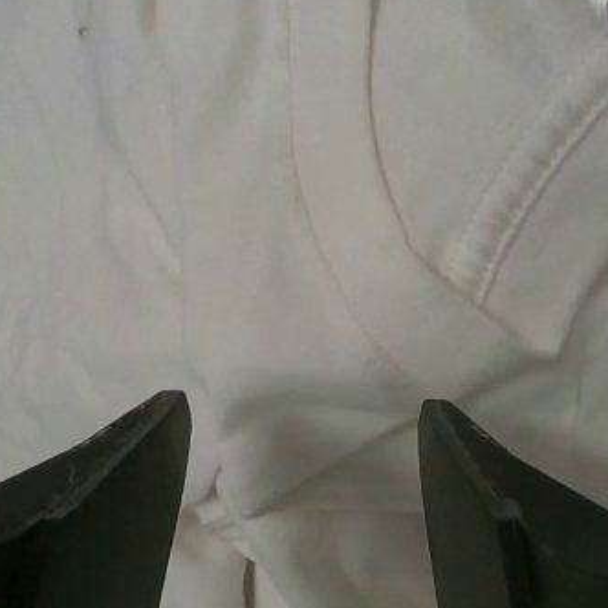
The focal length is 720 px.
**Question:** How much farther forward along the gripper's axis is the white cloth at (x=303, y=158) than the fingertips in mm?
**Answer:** about 63 mm

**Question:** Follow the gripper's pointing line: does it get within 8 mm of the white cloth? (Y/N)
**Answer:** N

